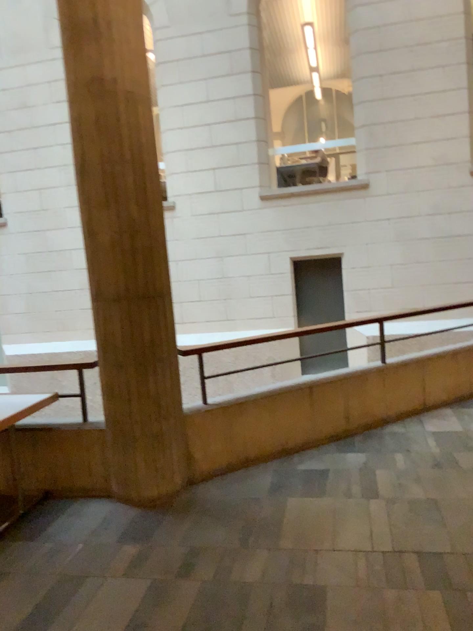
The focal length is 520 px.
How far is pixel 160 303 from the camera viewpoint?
3488 millimetres

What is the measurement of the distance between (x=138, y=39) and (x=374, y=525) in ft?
10.7

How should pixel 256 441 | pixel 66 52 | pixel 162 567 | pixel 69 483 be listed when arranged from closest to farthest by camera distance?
1. pixel 162 567
2. pixel 66 52
3. pixel 69 483
4. pixel 256 441

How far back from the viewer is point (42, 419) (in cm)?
385

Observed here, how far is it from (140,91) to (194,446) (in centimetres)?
244

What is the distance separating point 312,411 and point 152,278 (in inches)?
71.2

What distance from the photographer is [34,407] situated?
372cm

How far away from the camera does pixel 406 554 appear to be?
8.68 feet

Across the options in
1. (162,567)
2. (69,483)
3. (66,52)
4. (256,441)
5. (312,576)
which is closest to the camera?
(312,576)

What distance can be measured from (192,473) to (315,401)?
1208 millimetres

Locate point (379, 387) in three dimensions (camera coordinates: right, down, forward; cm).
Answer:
(127, 66, 466)

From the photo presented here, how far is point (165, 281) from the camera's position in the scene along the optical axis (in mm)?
3533

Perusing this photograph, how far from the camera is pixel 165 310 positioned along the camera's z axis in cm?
352

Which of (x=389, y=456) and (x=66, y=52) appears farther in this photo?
(x=389, y=456)

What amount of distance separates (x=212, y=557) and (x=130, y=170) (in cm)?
232

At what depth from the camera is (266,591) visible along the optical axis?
2430 millimetres

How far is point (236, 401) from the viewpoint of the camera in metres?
3.95

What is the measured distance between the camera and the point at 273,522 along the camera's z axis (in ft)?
10.1

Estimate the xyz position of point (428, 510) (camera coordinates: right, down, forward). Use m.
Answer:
(1.12, 1.15, 3.06)

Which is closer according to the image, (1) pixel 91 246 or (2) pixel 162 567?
(2) pixel 162 567

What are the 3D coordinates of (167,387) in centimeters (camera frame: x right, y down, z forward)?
(-47, 50, 354)

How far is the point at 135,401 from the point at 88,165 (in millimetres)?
1545

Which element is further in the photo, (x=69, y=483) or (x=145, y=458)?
(x=69, y=483)
